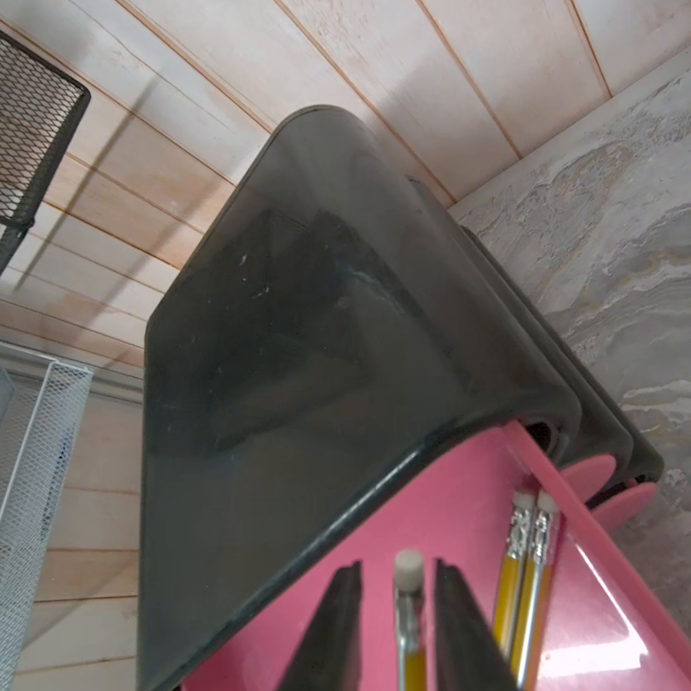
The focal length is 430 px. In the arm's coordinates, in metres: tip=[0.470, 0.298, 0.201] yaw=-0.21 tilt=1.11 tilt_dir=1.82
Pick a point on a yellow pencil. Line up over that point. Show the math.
Yellow pencil: pixel (408, 636)
Going straight down, the gripper lands at: (520, 585)
Gap right in the image ~ 0.013 m (measured parallel to the ground, though from here the point appears left of the landing spot)
Gap up in the image ~ -0.007 m
Image right, in the arm's axes = (cos(yaw), sin(yaw)) = (cos(-0.21), sin(-0.21)) = (0.978, -0.208)
Image up, in the arm's axes = (-sin(yaw), cos(yaw)) = (0.208, 0.978)
Move = gap right * image right + gap up * image up = 0.013 * (0.978, -0.208) + (-0.007) * (0.208, 0.978) = (0.011, -0.010) m
Target = tip + move = (0.470, 0.298) + (0.011, -0.010) = (0.481, 0.288) m
Distance to move = sqrt(0.011**2 + (-0.010)**2) = 0.015 m
Lined up to begin with (within 0.02 m)? 0.015 < 0.02, so yes
